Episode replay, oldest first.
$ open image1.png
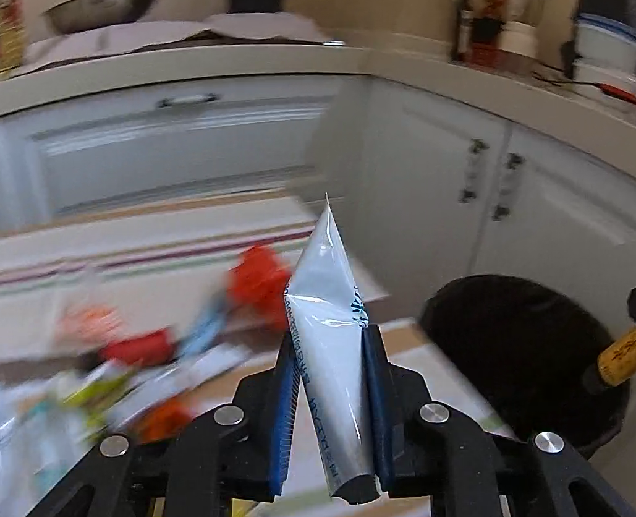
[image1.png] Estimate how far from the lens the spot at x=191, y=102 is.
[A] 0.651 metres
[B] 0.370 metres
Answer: [A]
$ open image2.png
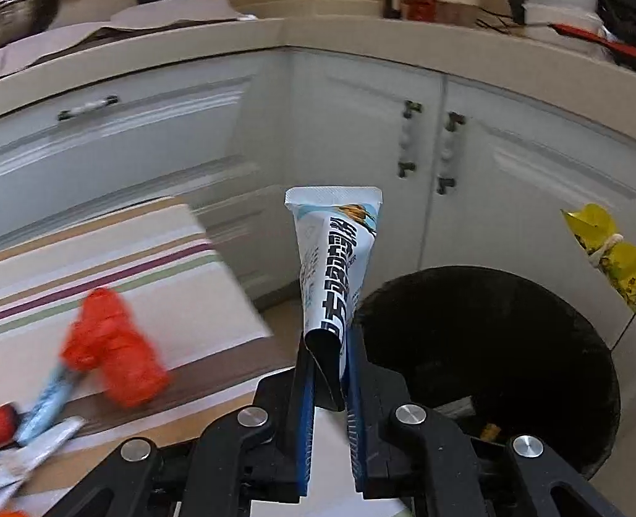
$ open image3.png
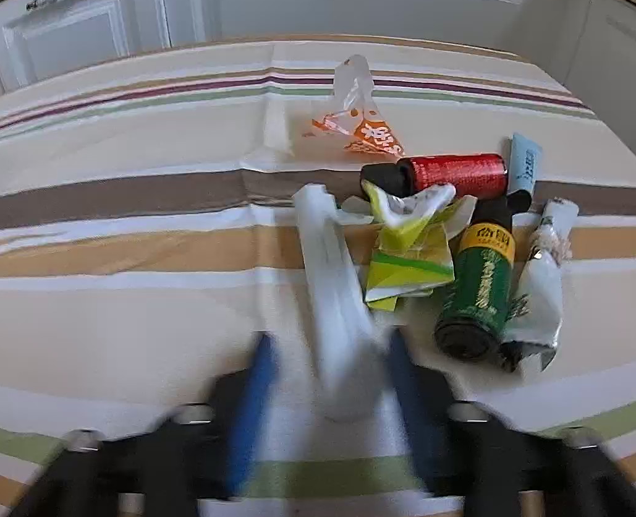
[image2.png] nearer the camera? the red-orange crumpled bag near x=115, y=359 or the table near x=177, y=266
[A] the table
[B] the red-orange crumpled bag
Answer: [B]
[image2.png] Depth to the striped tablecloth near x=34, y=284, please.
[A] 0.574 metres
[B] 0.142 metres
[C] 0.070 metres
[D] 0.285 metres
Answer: [D]
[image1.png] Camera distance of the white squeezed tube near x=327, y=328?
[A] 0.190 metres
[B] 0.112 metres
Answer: [B]
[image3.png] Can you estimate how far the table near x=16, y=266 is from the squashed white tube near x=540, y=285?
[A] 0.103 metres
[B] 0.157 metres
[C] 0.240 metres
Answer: [C]
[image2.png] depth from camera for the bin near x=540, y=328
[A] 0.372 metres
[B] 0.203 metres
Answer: [A]
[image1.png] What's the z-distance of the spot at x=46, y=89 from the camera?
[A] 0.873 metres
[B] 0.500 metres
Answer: [B]
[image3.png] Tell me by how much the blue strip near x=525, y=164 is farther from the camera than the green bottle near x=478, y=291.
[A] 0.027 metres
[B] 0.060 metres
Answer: [B]
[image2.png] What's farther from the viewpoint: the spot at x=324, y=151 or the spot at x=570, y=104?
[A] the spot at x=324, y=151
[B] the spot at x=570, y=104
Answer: [A]
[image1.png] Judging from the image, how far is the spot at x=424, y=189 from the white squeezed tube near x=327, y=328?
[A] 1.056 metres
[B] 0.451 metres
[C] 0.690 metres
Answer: [C]
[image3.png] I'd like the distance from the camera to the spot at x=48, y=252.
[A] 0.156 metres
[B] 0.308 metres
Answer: [A]
